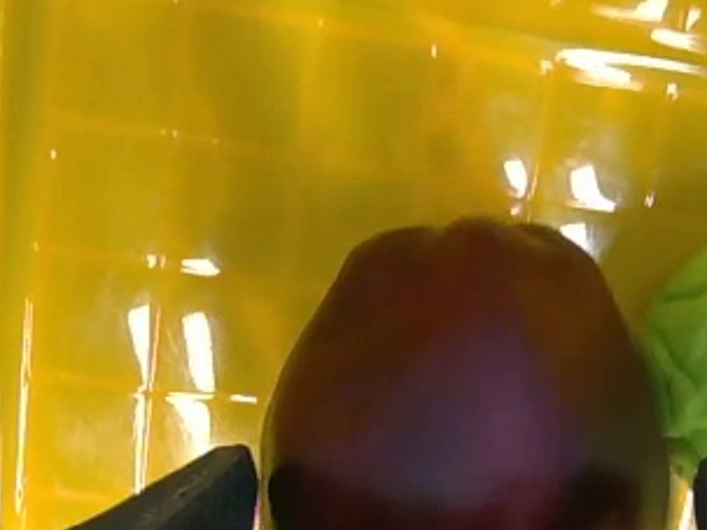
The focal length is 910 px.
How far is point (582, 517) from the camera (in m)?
0.137
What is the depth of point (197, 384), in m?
0.202
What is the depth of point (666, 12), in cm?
16.9
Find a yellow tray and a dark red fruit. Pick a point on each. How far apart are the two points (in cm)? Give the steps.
Yellow tray: at (101, 64), depth: about 18.4 cm
Dark red fruit: at (465, 519), depth: about 13.2 cm
Gap in the image plane: about 11.3 cm
Depth gap = 18.4 - 13.2 = 5.2 cm
Total distance = sqrt(gap in the image plane^2 + depth gap^2) = sqrt(11.3^2 + 5.2^2) = 12.4 cm
